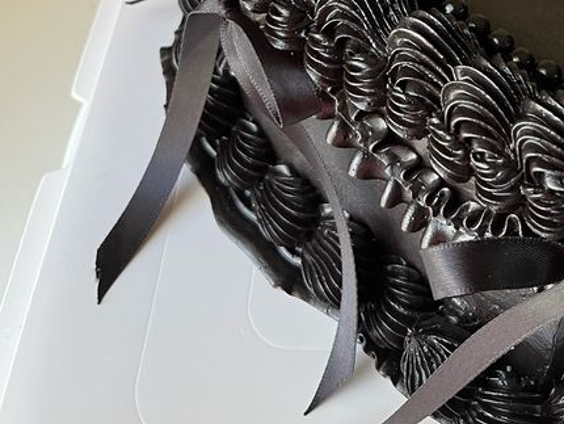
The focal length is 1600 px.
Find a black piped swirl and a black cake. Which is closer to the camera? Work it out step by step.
Black piped swirl: at (244, 155), depth ~ 51.1 cm
Black cake: at (517, 41), depth ~ 44.5 cm
Compare the depths: 44.5 < 51.1
Closer: black cake
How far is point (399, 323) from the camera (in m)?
0.478
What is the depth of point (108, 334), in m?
0.478
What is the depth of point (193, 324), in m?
0.481
